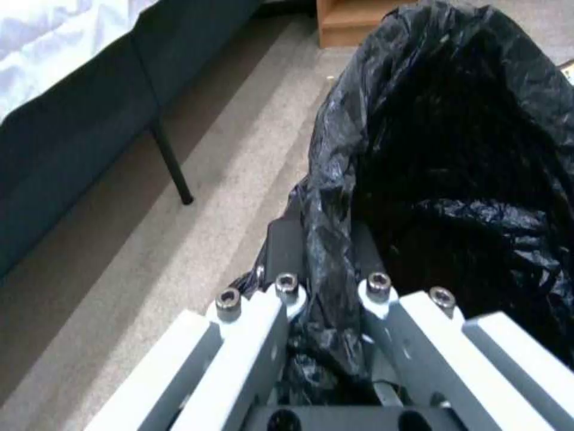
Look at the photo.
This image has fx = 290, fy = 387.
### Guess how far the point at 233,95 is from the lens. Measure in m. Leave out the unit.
1.02

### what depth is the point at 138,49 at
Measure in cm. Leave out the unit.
53

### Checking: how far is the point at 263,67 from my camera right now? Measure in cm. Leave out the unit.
111

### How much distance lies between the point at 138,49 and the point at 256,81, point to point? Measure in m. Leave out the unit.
0.57

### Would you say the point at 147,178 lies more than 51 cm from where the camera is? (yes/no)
yes

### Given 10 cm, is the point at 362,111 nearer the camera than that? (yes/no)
no

